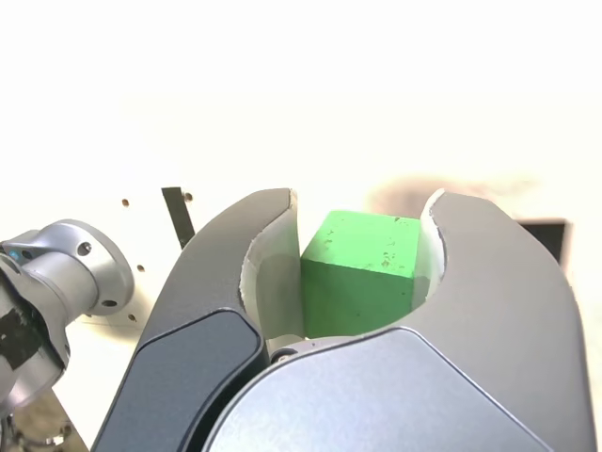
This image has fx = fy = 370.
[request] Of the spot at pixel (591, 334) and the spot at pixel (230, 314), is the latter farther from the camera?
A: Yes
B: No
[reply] B
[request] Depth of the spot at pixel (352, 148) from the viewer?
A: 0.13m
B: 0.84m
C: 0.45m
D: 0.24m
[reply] D
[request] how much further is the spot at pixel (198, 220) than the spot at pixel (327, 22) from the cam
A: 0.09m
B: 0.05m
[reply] A
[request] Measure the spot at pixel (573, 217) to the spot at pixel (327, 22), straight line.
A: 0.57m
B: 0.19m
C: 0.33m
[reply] B
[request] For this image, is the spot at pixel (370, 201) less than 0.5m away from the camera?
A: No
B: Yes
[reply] B
